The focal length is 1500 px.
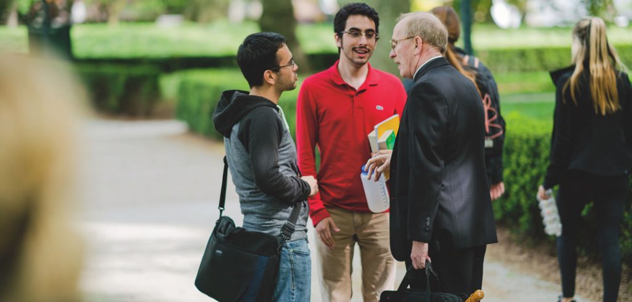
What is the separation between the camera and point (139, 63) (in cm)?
5000

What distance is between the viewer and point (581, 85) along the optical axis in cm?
916

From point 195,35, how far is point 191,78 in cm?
2785

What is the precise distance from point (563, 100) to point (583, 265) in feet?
10.3

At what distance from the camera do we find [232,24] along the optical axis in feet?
233

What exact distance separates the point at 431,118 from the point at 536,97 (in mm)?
35459

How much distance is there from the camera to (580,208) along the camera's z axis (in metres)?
9.57

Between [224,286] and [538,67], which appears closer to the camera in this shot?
[224,286]

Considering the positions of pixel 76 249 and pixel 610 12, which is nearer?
pixel 76 249

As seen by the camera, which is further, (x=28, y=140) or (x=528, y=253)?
(x=528, y=253)

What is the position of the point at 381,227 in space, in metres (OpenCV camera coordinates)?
(0.35, 0.41, 8.07)

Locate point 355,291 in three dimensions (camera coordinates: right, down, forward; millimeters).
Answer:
(303, 1069, 11430)

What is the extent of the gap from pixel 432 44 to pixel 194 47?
51.6 m

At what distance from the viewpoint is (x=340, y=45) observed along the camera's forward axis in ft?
26.2

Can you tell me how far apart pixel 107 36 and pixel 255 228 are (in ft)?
177

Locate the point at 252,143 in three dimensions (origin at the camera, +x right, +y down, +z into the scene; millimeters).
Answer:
(-267, -30, 6266)

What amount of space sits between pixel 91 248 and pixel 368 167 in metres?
5.00

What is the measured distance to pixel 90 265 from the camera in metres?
2.53

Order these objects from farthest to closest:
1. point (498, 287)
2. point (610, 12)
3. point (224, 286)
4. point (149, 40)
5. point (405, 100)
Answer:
point (149, 40), point (610, 12), point (498, 287), point (405, 100), point (224, 286)

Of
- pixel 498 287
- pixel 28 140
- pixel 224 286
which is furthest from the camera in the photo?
pixel 498 287

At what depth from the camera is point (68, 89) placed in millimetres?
2293

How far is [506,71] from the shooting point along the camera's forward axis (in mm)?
62750

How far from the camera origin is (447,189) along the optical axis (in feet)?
21.5
